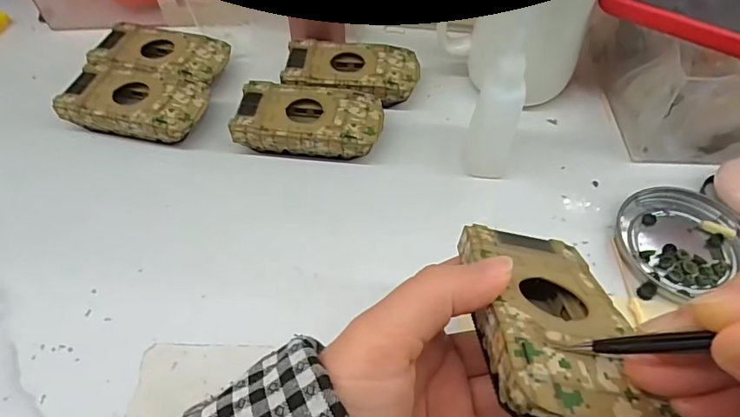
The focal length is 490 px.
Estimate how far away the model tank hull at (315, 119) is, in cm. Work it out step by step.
Edges: (230, 119), (381, 133)
Actual size: about 10.4 cm
Size in pixels = sqrt((381 - 230)^2 + (133 - 119)^2) = 152 px
Distance from the camera = focal length * actual size / size in pixels = 490 * 10.4 / 152 = 33.5 cm
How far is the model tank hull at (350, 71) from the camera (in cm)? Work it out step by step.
Edges: (288, 47), (420, 79)
Actual size: about 10.1 cm
Size in pixels = sqrt((420 - 288)^2 + (79 - 47)^2) = 136 px
Distance from the camera = focal length * actual size / size in pixels = 490 * 10.1 / 136 = 36.4 cm
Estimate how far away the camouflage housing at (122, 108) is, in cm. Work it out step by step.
Edges: (63, 91), (202, 116)
Actual size: about 9.9 cm
Size in pixels = sqrt((202 - 63)^2 + (116 - 91)^2) = 141 px
Distance from the camera = focal length * actual size / size in pixels = 490 * 9.9 / 141 = 34.4 cm
